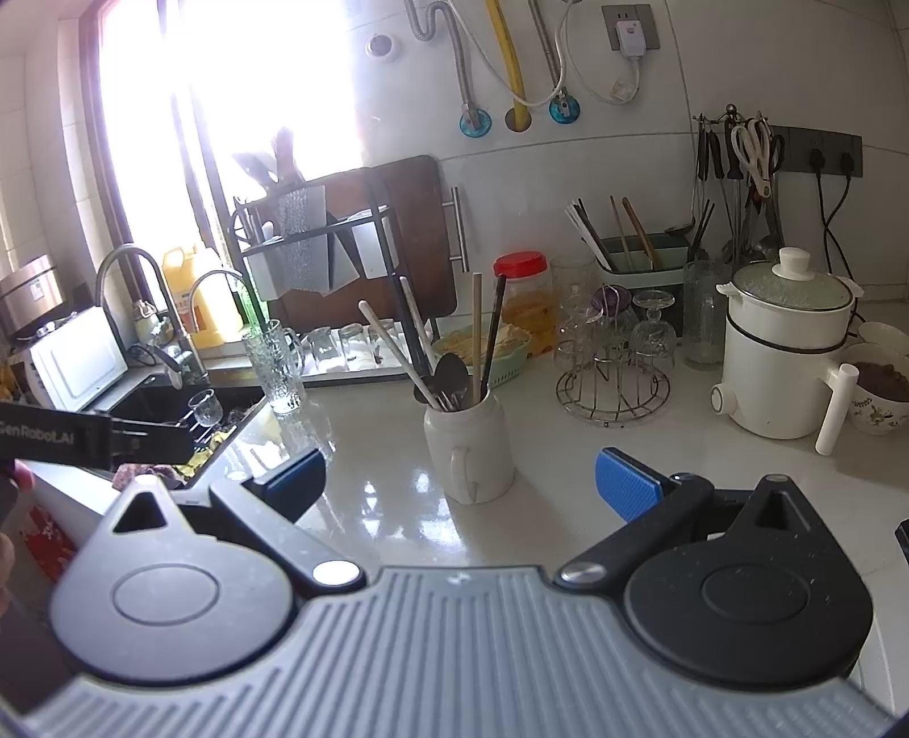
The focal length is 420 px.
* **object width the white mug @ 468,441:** 8 cm.
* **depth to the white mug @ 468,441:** 40 cm.
